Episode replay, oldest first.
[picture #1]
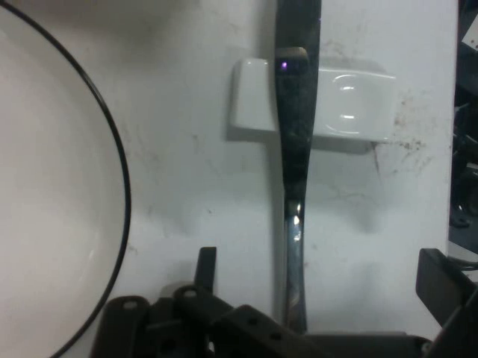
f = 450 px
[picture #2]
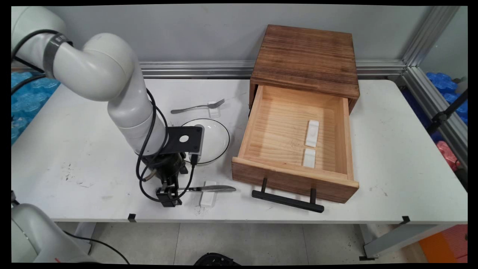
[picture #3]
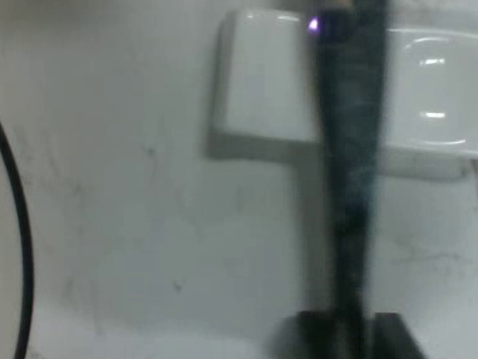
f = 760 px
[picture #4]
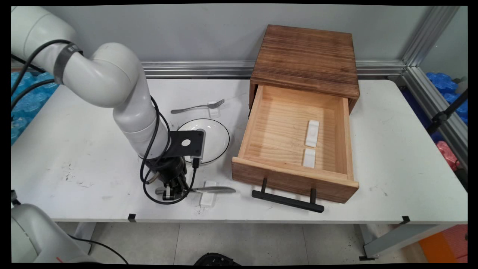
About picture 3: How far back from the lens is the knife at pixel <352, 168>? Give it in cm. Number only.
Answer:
17.8
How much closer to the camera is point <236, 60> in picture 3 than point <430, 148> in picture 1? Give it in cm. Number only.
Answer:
3.2
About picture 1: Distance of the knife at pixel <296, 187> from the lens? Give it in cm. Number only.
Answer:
20.8
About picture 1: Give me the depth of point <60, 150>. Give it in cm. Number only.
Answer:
20.7
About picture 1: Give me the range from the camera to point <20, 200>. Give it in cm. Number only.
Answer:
20.9
